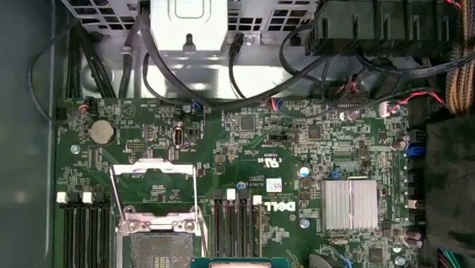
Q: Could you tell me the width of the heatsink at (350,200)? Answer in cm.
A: 4.6 cm
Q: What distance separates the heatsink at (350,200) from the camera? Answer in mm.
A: 280 mm
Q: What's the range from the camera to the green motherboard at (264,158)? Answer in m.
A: 0.288 m
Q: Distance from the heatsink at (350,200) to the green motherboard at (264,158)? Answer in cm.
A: 8.0 cm
